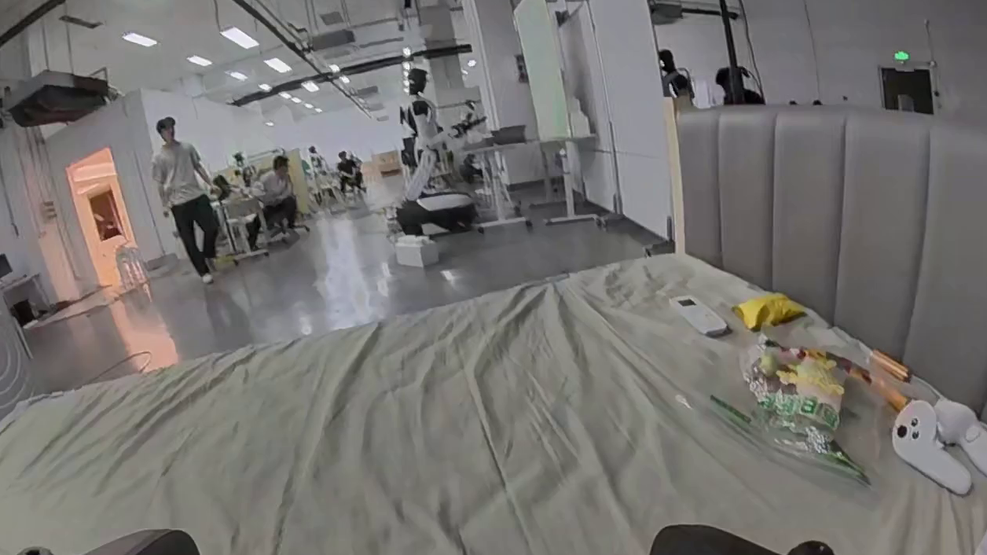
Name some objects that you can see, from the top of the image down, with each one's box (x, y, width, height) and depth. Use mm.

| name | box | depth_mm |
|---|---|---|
| ceiling air conditioner | [310, 28, 46, 29] | 6561 |
| yellow packet | [732, 293, 73, 37] | 594 |
| white remote control | [671, 296, 59, 41] | 653 |
| clear plastic snack bag | [710, 338, 160, 148] | 387 |

